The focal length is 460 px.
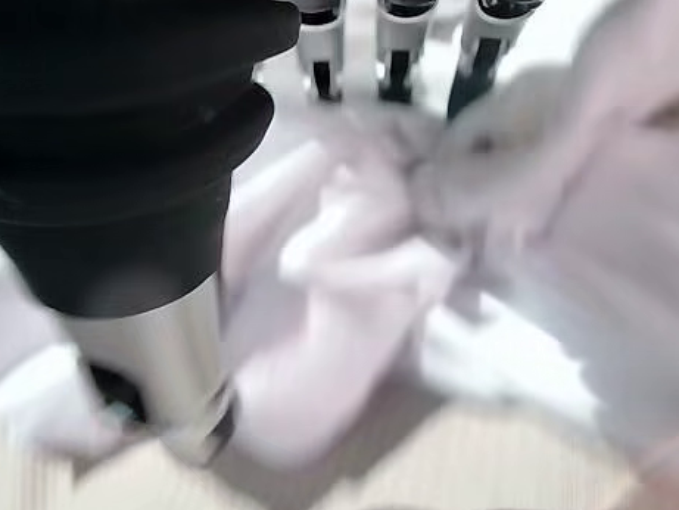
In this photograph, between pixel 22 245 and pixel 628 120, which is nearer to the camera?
pixel 22 245

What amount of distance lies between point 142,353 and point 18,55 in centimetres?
3.9

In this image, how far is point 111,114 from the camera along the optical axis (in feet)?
0.148

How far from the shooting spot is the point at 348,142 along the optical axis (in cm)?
14.0

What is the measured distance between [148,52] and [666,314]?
0.123m

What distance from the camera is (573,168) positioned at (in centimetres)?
12.7

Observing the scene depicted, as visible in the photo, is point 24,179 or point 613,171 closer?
point 24,179

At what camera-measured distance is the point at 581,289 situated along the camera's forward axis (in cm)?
12.1

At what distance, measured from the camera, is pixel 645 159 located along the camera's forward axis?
0.415 ft

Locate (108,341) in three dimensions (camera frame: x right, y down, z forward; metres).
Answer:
(-0.031, 0.011, 0.061)

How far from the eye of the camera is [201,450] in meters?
0.086

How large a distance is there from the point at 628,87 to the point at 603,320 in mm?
63

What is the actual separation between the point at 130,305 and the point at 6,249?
0.015 metres

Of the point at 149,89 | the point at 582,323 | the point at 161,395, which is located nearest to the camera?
the point at 149,89

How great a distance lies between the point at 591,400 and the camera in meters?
0.110

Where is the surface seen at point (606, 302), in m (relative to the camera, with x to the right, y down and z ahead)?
(0.066, 0.012, 0.118)

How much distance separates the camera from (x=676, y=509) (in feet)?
0.267

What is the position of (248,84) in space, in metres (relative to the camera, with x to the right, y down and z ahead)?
(-0.012, -0.022, 0.060)

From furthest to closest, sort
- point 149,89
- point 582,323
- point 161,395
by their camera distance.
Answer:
point 582,323 > point 161,395 > point 149,89

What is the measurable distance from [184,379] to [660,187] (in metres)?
0.123

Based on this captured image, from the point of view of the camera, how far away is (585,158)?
5.05 inches
